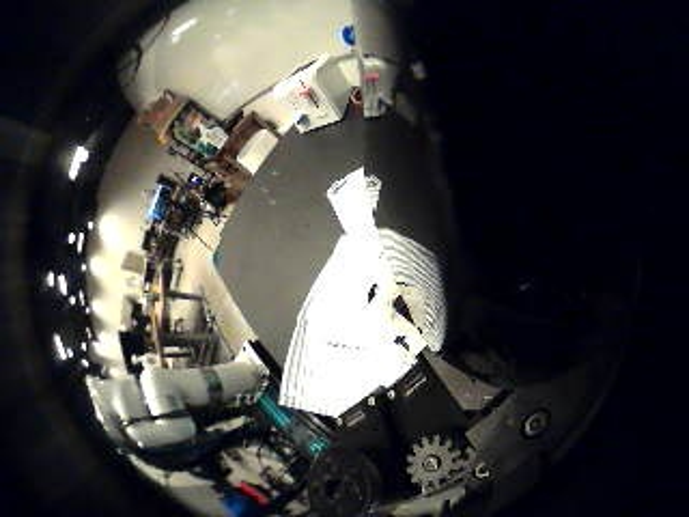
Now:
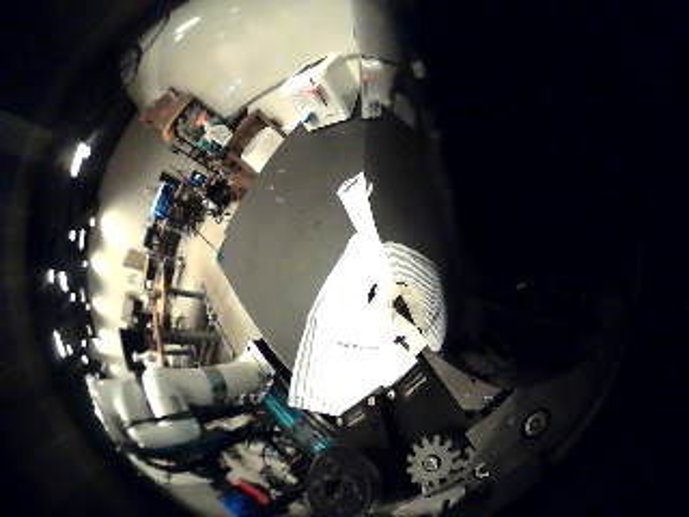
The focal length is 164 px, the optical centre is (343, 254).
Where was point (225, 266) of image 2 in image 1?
[220, 267]
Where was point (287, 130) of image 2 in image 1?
[281, 132]
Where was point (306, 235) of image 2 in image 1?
[298, 237]
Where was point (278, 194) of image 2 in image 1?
[272, 197]
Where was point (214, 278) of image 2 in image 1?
[211, 280]
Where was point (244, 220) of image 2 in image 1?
[240, 222]
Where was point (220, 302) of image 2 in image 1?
[218, 304]
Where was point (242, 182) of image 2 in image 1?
[238, 184]
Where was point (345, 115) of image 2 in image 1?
[336, 117]
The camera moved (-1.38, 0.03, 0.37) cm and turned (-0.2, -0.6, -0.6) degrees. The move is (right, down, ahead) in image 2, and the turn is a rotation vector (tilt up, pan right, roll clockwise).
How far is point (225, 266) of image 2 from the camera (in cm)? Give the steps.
Same point in image 1: (220, 267)
Lens distortion: too large to triangulate
Depth ≈ 46.6 cm
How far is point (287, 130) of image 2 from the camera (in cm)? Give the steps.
Same point in image 1: (281, 132)
Lens distortion: too large to triangulate
Depth ≈ 107.8 cm
